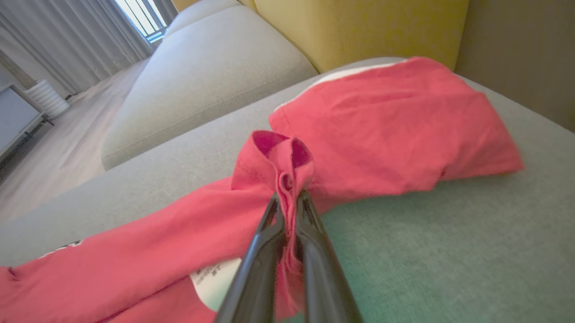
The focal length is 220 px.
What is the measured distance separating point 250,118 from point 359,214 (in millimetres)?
213

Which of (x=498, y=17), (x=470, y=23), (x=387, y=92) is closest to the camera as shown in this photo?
(x=387, y=92)

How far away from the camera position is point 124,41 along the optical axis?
2794 mm

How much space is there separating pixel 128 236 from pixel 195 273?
8.3 centimetres

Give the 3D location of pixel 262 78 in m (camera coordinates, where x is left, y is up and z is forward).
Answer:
(0.054, 0.216, 0.471)

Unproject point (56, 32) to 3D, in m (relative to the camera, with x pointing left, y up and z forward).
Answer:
(2.844, 1.806, 2.514)

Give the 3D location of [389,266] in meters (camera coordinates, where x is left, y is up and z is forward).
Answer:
(-0.064, -0.055, 0.138)

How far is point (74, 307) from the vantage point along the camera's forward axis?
15.4 cm

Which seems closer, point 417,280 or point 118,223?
point 417,280

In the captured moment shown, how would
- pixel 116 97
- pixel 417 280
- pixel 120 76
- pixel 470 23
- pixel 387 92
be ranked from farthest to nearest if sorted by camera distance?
pixel 120 76 → pixel 116 97 → pixel 470 23 → pixel 387 92 → pixel 417 280

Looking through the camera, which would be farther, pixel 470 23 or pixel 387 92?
pixel 470 23

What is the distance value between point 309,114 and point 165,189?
176 mm

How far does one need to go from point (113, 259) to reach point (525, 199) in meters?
0.305

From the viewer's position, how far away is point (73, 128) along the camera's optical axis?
1920 millimetres

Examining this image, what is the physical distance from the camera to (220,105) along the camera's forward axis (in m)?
0.469

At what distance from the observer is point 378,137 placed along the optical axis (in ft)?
0.512

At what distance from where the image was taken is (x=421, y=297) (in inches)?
4.88

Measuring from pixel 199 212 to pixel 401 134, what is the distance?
15.3 cm

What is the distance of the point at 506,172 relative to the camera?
154mm

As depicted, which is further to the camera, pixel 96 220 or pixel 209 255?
pixel 96 220

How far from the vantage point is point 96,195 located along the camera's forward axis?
0.288 metres

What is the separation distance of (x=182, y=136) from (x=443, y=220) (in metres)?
0.344

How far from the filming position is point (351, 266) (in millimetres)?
143
